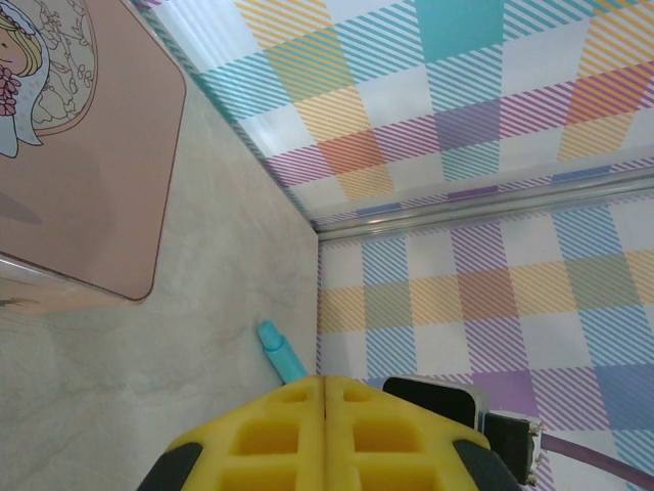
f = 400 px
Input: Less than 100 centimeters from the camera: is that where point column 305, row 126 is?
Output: yes
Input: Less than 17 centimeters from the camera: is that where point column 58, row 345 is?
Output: no
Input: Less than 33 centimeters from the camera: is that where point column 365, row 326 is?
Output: no
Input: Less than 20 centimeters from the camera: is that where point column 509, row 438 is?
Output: yes
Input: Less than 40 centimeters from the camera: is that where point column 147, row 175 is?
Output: yes
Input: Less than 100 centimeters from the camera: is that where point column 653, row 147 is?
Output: yes
